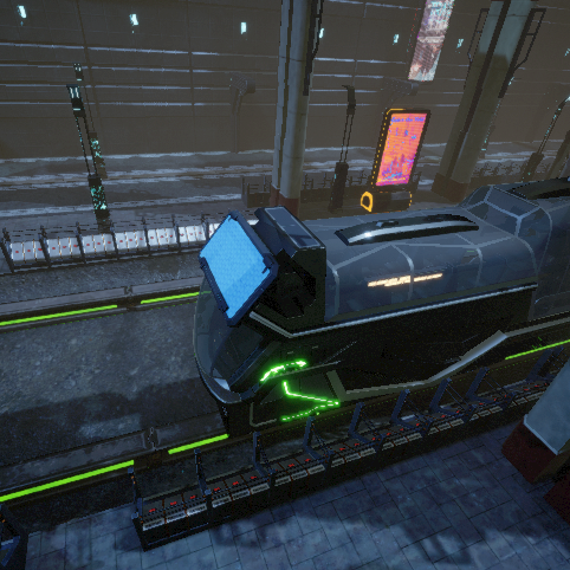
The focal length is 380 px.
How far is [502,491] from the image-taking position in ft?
26.2

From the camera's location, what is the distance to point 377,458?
308 inches

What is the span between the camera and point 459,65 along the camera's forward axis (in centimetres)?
3293

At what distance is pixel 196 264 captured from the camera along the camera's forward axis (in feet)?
52.4

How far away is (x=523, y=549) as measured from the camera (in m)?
6.99

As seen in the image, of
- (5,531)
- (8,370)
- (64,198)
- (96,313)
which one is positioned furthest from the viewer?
(64,198)

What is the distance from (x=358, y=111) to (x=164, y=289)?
961 inches

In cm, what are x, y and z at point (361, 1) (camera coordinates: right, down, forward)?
(507, -1885, 2775)

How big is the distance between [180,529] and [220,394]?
2.53 metres

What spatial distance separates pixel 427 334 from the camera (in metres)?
8.44

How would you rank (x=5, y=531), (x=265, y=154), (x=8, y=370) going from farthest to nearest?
(x=265, y=154), (x=8, y=370), (x=5, y=531)

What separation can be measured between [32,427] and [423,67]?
115 feet

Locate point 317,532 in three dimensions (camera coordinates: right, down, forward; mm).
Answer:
(627, 4813, 6899)

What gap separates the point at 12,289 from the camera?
1353 centimetres

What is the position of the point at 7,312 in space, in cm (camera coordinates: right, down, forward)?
(-918, 96, 1218)

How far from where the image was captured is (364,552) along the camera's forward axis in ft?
21.9

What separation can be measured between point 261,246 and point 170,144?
2393cm

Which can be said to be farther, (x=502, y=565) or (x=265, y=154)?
(x=265, y=154)

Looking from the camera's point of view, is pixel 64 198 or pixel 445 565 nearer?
pixel 445 565

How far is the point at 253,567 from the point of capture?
6.30 meters

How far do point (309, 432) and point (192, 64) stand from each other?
25395 mm

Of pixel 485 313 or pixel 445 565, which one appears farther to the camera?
pixel 485 313

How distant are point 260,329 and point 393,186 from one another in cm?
1652
